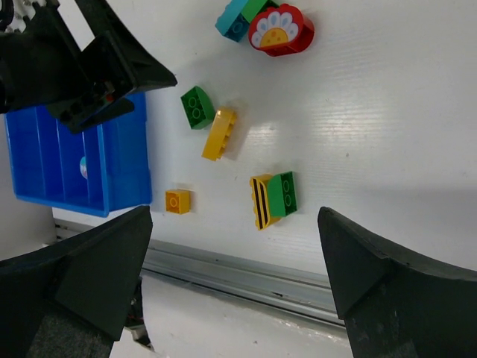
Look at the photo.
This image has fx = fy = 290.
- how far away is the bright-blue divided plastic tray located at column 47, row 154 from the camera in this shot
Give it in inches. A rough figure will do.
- Looks like 23 in.
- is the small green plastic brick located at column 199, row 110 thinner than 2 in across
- yep
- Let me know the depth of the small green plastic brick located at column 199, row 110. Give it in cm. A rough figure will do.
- Depth: 38 cm.
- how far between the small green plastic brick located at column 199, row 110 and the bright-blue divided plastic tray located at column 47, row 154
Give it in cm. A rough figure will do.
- Looks like 39 cm.
